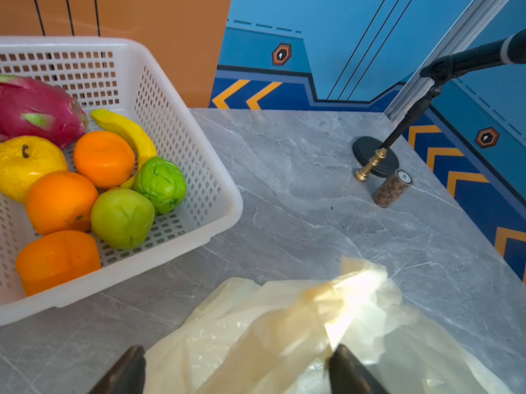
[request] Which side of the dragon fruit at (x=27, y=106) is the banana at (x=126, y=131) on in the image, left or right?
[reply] right
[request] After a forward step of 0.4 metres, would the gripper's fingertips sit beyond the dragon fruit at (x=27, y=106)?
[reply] yes
